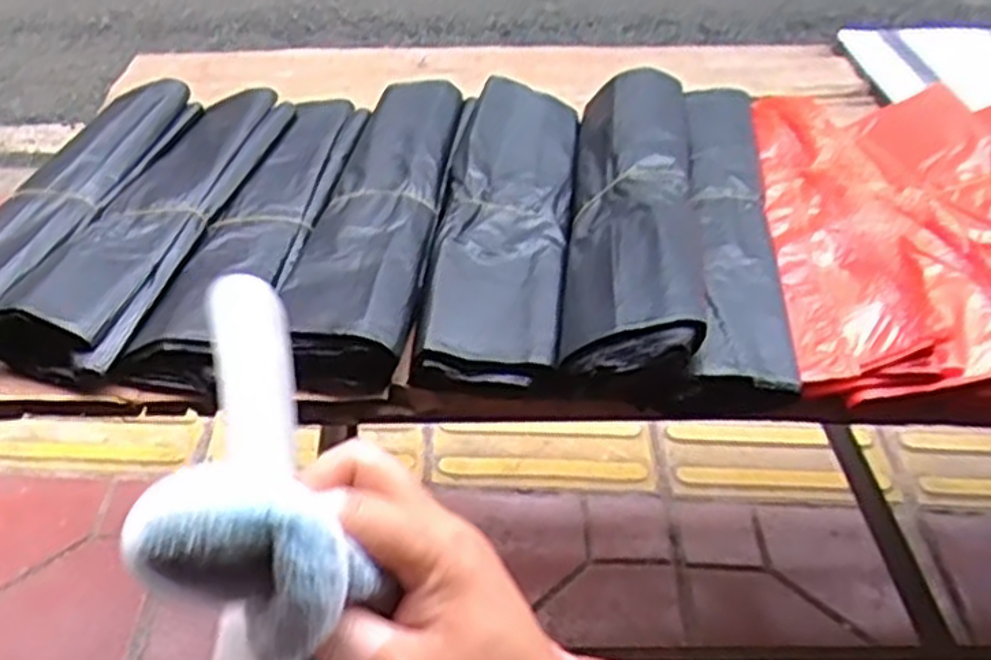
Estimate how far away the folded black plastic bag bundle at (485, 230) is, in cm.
65.7
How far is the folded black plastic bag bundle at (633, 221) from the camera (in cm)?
63.8
